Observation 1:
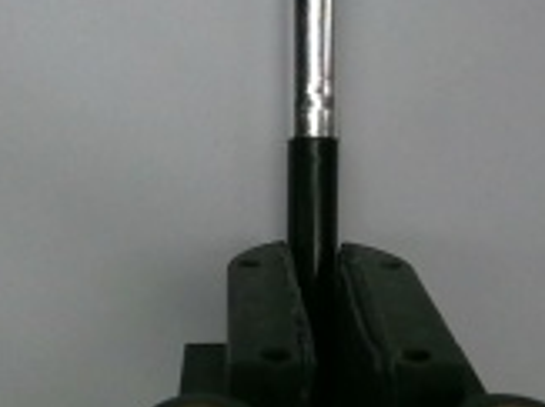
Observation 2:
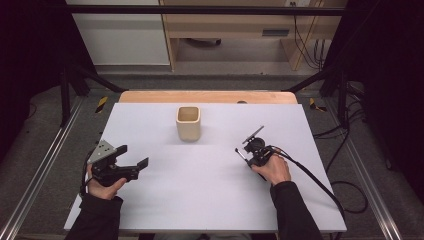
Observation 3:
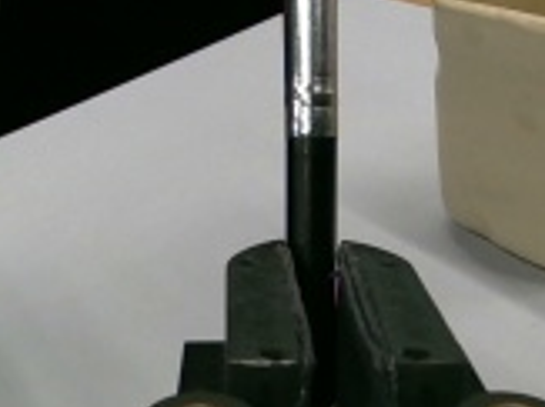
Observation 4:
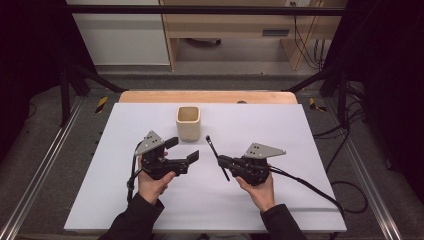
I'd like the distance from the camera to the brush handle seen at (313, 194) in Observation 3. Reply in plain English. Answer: Depth: 87 millimetres.
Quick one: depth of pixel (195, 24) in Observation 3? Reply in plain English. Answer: Maybe 1091 millimetres.
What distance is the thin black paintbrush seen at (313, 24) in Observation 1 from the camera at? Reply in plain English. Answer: Roughly 109 millimetres.
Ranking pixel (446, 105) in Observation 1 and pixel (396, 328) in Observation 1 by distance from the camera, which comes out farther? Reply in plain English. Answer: I think pixel (446, 105) in Observation 1.
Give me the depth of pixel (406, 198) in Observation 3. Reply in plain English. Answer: Estimated at 363 millimetres.
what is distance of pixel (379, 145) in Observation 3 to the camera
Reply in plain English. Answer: Around 411 millimetres.
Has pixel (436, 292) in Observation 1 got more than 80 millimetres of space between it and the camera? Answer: Yep
